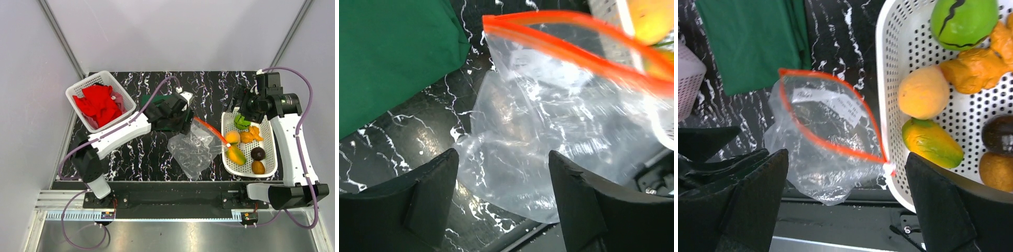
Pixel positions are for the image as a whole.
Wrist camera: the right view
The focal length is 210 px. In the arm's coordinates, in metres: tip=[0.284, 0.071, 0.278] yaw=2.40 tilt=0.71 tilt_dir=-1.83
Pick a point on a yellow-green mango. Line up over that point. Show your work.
Yellow-green mango: at (932, 141)
Going straight down, the gripper lands at: (894, 110)
Error right in the image ≈ 0.065 m
Error up in the image ≈ -0.045 m
Image right, in the arm's axes = (cos(yaw), sin(yaw)) = (cos(2.40), sin(2.40)) = (-0.737, 0.675)
Image up, in the arm's axes = (-sin(yaw), cos(yaw)) = (-0.675, -0.737)
Move = error right · image right + error up · image up = 0.065 · (-0.737, 0.675) + (-0.045) · (-0.675, -0.737) = (-0.018, 0.077) m
Target = tip + move = (0.284, 0.071) + (-0.018, 0.077) = (0.266, 0.148) m
Distance to move = √((-0.018)² + 0.077²) = 0.079 m
Lined up before the move (within 0.02 m)? 0.079 ≥ 0.02, so no
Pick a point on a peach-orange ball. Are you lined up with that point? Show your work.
Peach-orange ball: at (923, 91)
Going straight down, the gripper lands at: (894, 110)
Error right in the image ≈ 0.045 m
Error up in the image ≈ 0.033 m
Image right, in the arm's axes = (cos(yaw), sin(yaw)) = (cos(2.40), sin(2.40)) = (-0.737, 0.675)
Image up, in the arm's axes = (-sin(yaw), cos(yaw)) = (-0.675, -0.737)
Move = error right · image right + error up · image up = 0.045 · (-0.737, 0.675) + 0.033 · (-0.675, -0.737) = (-0.055, 0.006) m
Target = tip + move = (0.284, 0.071) + (-0.055, 0.006) = (0.229, 0.077) m
Distance to move = √((-0.055)² + 0.006²) = 0.055 m
Lined up (within 0.02 m)? 0.055 ≥ 0.02, so no
